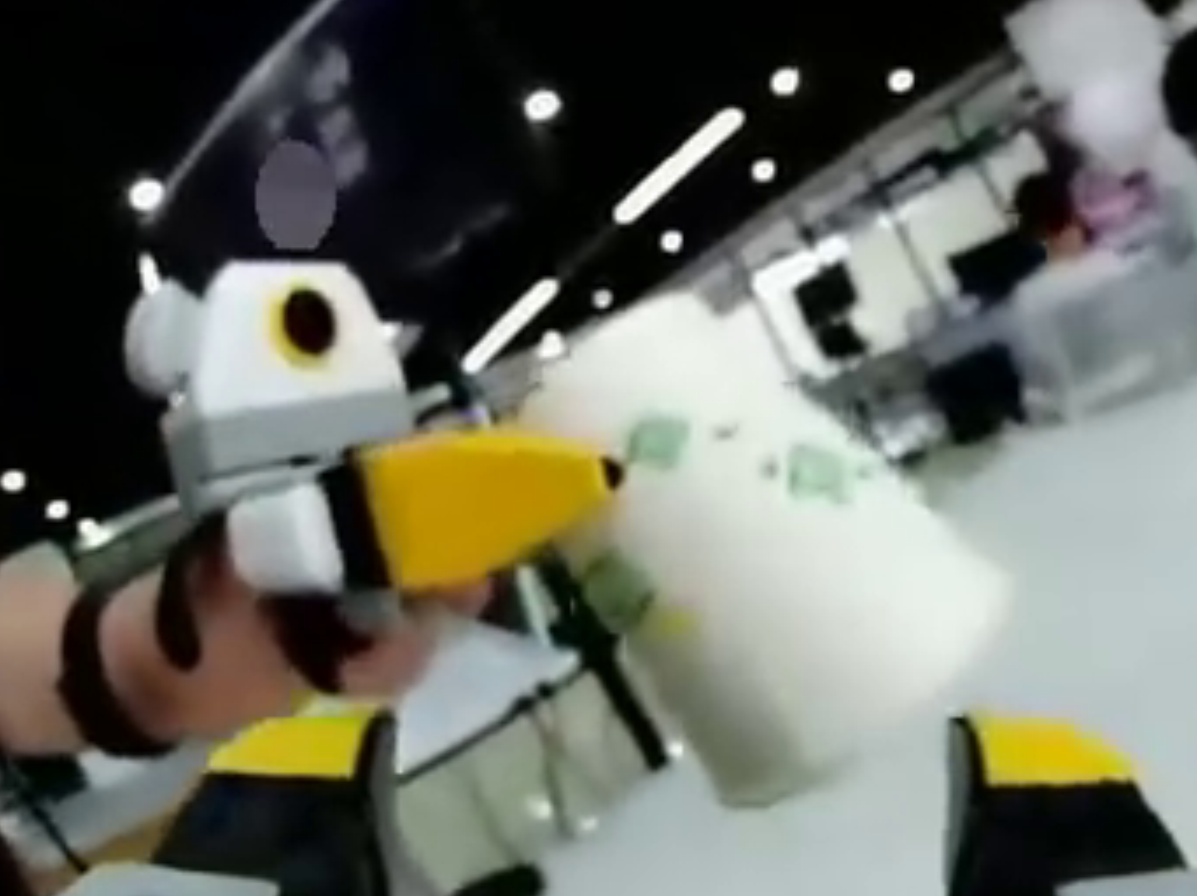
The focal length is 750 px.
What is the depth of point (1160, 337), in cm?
96.3
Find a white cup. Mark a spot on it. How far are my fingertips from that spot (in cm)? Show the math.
Where the fingertips would meet: pixel (724, 699), depth ≈ 12.8 cm
White cup: pixel (775, 537), depth ≈ 11.8 cm
Forward = object depth - fingertip depth = 11.8 - 12.8 = -1.0 cm
Right of the fingertips ≈ 0.7 cm
Down from the fingertips ≈ -3.2 cm
Straight-line distance = √(forward² + right² + down²) = √((-1.0)² + 0.7² + (-3.2)²) = 3.4 cm
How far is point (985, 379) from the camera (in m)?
4.149
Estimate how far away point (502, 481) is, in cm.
12.5
